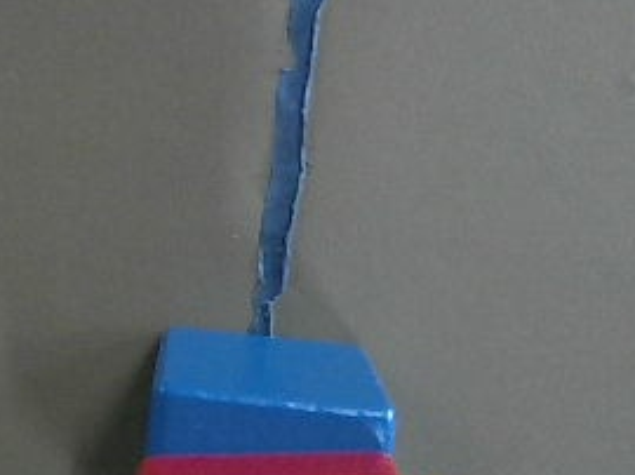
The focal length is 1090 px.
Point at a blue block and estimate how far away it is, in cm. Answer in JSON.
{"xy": [236, 393], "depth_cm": 22.3}
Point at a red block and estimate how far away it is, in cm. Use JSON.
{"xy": [339, 464], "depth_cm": 21.5}
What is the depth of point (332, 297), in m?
0.27
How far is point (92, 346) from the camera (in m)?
0.27
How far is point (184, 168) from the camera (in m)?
0.27
